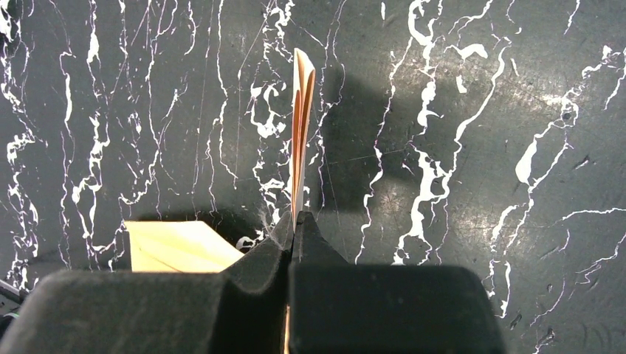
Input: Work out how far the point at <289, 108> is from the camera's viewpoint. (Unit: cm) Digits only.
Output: 24.5
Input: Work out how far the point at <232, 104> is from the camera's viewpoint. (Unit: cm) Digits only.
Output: 26.0
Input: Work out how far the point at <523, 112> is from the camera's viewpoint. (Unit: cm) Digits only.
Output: 19.4
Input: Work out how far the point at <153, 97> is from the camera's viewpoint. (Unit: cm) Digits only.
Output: 28.6
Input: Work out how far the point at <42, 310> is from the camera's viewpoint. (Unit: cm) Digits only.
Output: 3.1
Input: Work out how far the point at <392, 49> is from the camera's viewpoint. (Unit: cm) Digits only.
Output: 21.1
